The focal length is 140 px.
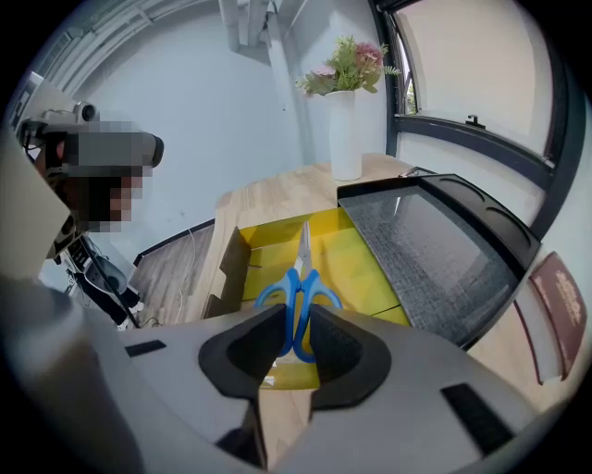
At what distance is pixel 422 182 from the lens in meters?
0.17

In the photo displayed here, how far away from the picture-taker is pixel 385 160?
18.81 inches

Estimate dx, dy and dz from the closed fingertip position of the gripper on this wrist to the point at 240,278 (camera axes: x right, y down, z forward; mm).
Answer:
(-72, 6, 77)

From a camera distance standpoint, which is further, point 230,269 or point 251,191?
point 251,191

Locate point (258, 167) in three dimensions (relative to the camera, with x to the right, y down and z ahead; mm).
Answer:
(-473, -845, 1572)

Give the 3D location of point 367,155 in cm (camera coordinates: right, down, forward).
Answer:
(32.8, -37.5, 56.0)

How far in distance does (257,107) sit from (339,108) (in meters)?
1.51

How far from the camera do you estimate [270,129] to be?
1.34 m

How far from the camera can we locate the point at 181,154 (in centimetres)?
120.0

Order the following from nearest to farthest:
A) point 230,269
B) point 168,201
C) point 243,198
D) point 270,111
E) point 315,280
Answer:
point 315,280 → point 230,269 → point 243,198 → point 270,111 → point 168,201

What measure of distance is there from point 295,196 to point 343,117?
0.24 metres

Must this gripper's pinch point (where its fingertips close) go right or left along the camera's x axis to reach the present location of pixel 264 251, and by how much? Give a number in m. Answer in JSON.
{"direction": "left", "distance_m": 0.048}

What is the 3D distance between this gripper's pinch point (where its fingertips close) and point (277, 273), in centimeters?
8.6

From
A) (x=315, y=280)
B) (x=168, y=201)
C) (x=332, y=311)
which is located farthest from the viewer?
(x=168, y=201)

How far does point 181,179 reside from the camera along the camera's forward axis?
1357mm

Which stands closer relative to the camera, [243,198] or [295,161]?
[243,198]

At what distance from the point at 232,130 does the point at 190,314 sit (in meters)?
1.77

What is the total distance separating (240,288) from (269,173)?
5.686ft

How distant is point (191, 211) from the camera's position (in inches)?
64.07

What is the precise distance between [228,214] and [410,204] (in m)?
0.41

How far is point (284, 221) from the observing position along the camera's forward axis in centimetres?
20.9

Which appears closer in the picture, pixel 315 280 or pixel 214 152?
pixel 315 280

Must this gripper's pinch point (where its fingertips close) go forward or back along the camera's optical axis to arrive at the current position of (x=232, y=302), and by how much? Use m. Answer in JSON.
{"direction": "forward", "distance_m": 0.044}

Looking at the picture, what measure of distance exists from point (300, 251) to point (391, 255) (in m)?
0.09

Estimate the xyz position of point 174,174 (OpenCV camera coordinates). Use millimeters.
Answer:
(-1496, -753, 1293)

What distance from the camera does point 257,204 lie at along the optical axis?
383 mm

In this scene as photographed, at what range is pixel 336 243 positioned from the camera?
8.15 inches
